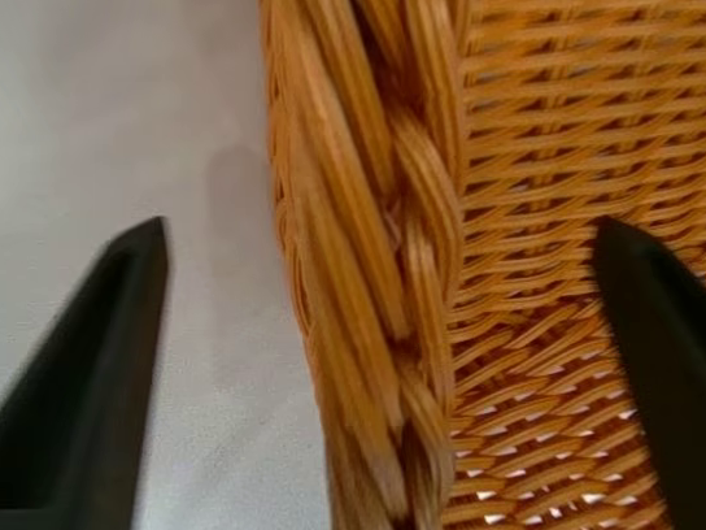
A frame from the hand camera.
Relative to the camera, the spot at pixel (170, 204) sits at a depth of 15.8 cm.
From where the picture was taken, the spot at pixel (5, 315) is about 15.0 cm away.
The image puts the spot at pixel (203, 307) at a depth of 17.4 cm.
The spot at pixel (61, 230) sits 14.9 cm from the camera.
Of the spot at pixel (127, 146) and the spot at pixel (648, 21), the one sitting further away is the spot at pixel (648, 21).
